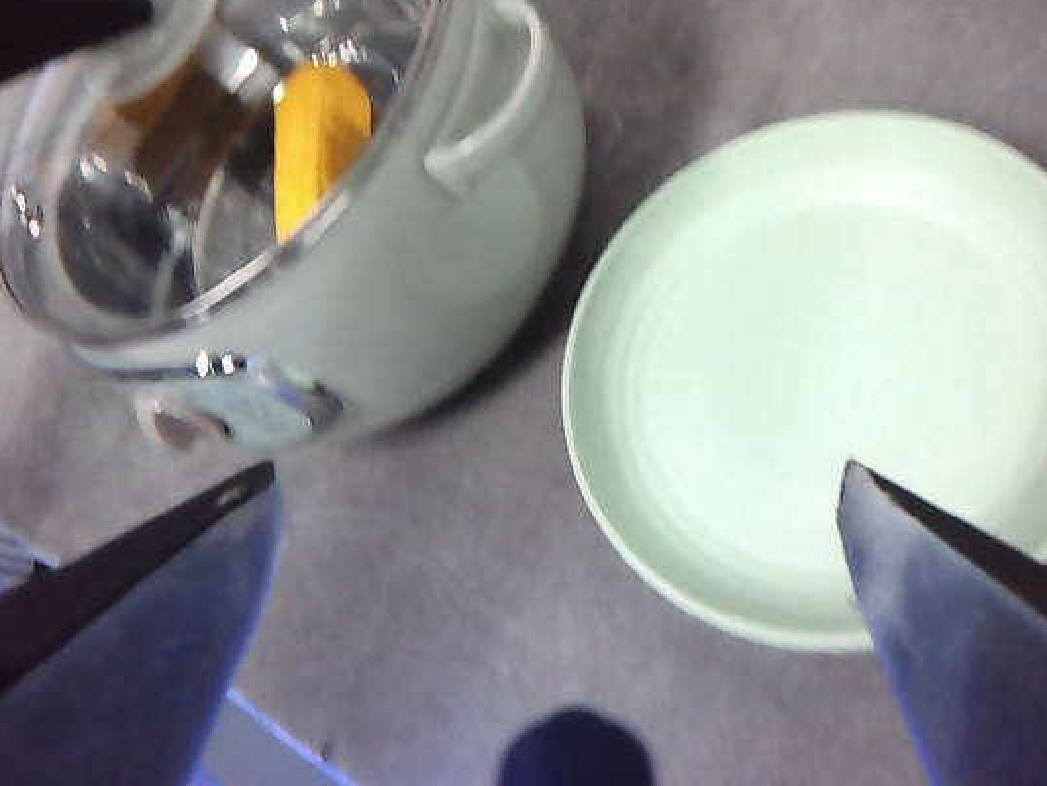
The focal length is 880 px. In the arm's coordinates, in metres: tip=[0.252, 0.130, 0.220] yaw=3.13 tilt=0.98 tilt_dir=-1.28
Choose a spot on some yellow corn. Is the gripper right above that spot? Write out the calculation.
Yellow corn: at (316, 140)
Spot straight below the gripper: (810, 692)
Gap right in the picture ≈ -0.173 m
Gap up in the picture ≈ 0.226 m
Picture right, in the arm's axes = (cos(yaw), sin(yaw)) = (cos(3.13), sin(3.13)) = (-1.000, 0.012)
Picture up, in the arm's axes = (-sin(yaw), cos(yaw)) = (-0.012, -1.000)
Move = gap right * picture right + gap up * picture up = -0.173 * (-1.000, 0.012) + 0.226 * (-0.012, -1.000) = (0.170, -0.228) m
Target = tip + move = (0.252, 0.130) + (0.170, -0.228) = (0.422, -0.098) m
Length of the move = sqrt(0.170^2 + (-0.228)^2) = 0.284 m
Lined up (within 0.02 m)? 0.284 >= 0.02, so no
